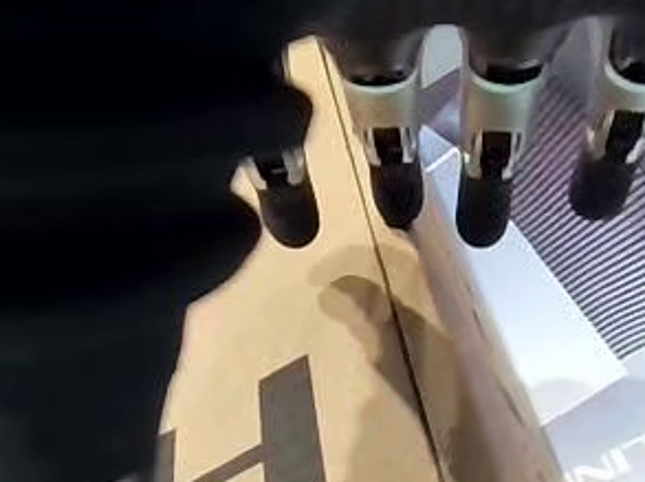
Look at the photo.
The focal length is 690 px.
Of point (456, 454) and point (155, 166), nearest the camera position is point (155, 166).
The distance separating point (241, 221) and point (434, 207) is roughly 132 mm.
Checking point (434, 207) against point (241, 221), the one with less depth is point (241, 221).
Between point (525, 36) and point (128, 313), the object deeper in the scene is point (525, 36).
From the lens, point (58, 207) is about 54 mm away.
